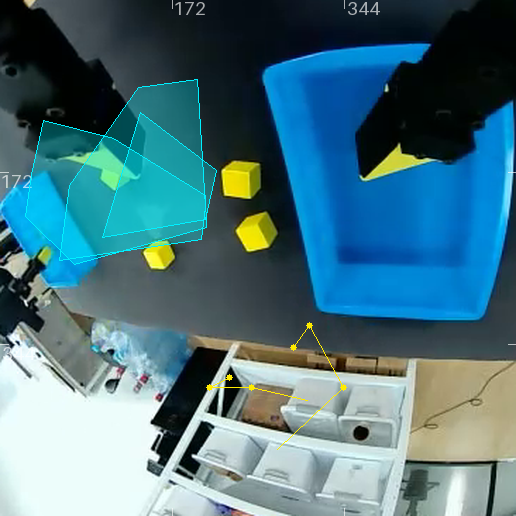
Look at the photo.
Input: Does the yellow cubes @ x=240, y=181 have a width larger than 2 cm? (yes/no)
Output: Yes
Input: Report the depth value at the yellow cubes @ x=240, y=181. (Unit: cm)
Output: Around 28.1 cm
